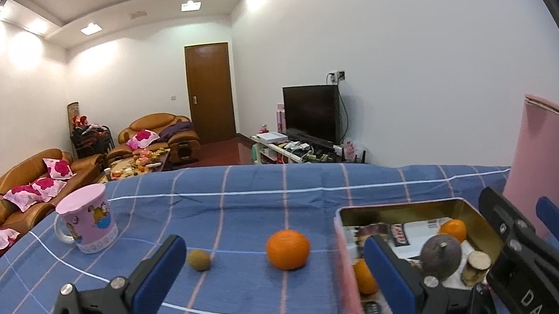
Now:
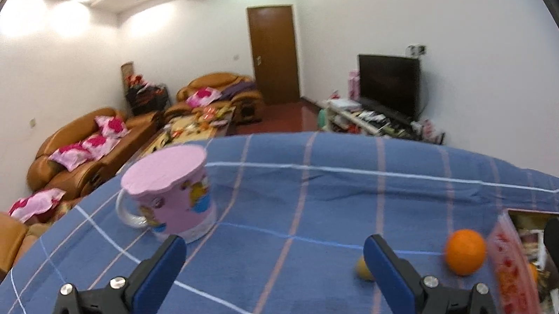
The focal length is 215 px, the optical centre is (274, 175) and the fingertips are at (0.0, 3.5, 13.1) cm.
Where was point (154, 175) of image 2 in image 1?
[74, 203]
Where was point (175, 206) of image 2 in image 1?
[85, 223]
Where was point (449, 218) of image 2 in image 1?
[285, 223]
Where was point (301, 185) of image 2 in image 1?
[169, 208]
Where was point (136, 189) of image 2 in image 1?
[62, 211]
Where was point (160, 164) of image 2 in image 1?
[79, 196]
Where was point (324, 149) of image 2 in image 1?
[184, 180]
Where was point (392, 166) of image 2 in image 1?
[232, 187]
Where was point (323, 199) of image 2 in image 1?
[181, 217]
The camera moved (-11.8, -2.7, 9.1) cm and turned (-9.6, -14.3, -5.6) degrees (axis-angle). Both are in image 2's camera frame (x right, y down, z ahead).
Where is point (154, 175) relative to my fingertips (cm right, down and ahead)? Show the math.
Same point in image 1: (74, 203)
Lens distortion: too large to triangulate
Depth ≈ 19.0 cm
Right of the camera ≈ -11.9 cm
Down from the camera ≈ -0.1 cm
From the fingertips = (right, down, depth) - fingertips = (-11.9, -0.1, 19.0) - (0.0, 3.5, 13.1) = (-11.9, -3.6, 5.9) cm
Between the fingers? no
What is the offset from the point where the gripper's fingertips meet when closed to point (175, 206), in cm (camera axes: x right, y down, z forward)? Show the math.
Same point in image 1: (85, 223)
Lens distortion: too large to triangulate
Depth ≈ 19.0 cm
Right of the camera ≈ -9.5 cm
Down from the camera ≈ 2.9 cm
From the fingertips = (right, down, depth) - fingertips = (-9.5, 2.9, 19.0) - (0.0, 3.5, 13.1) = (-9.5, -0.6, 5.9) cm
Between the fingers? no
